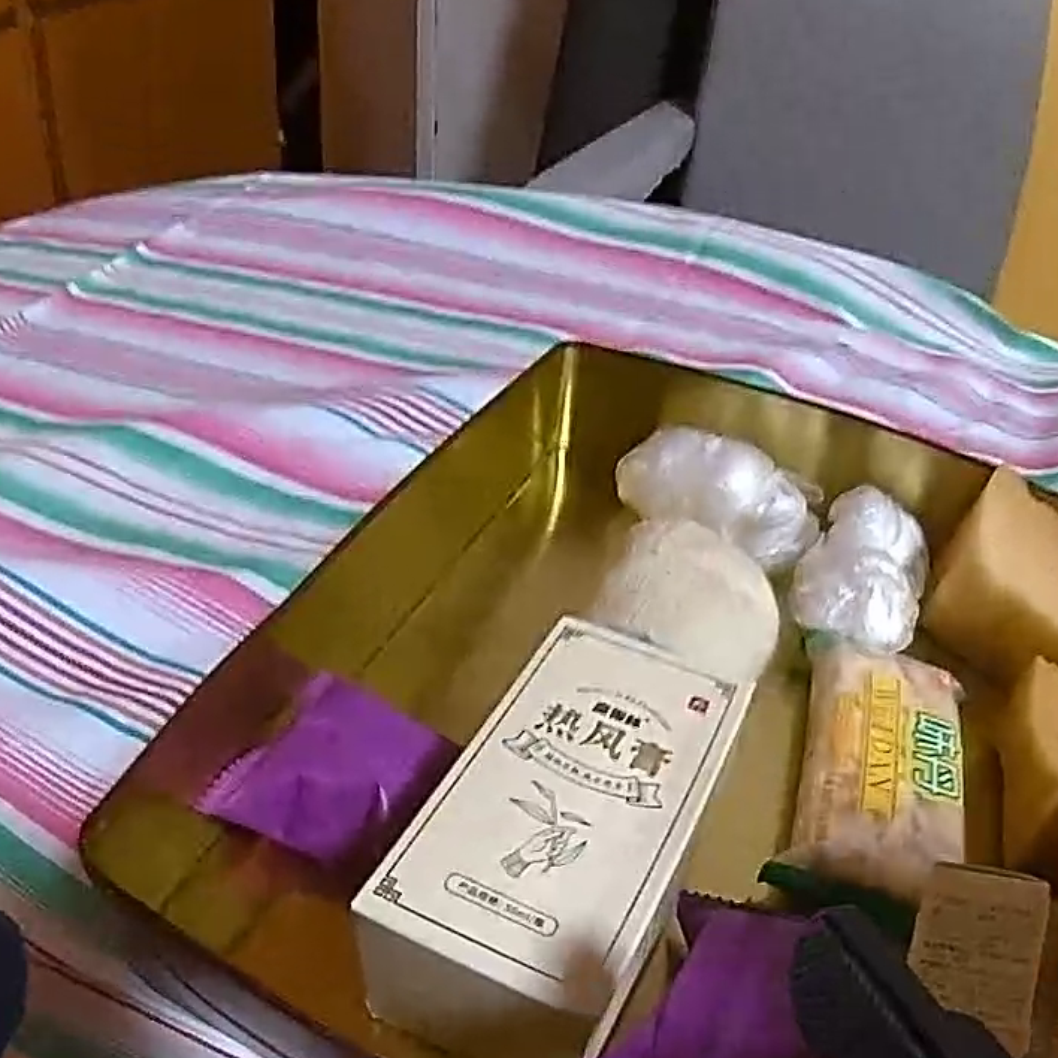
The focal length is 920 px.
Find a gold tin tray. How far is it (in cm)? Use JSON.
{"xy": [440, 596], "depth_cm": 30.9}
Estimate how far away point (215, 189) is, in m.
0.624
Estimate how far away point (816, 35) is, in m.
0.767
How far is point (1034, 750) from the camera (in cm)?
21.3
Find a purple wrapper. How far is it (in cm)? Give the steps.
Position in the image: (339, 779)
Opposite edges: (284, 844), (376, 697)
Size in the image = sqrt((376 - 284)**2 + (844 - 697)**2) = 173 px
True size ~ 4.3 cm
Depth = focal length * true size / size in the image = 920 * 4.3 / 173 = 22.9 cm
